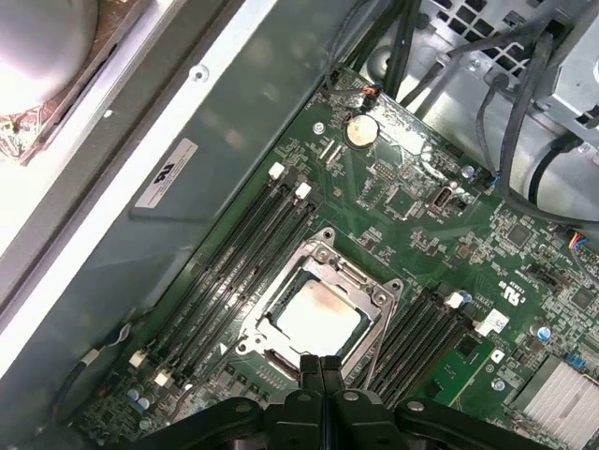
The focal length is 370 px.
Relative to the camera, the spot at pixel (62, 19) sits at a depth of 23.8 centimeters.
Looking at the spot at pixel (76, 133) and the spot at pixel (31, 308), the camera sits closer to the spot at pixel (31, 308).
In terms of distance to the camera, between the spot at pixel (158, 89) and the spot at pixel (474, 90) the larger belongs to the spot at pixel (474, 90).
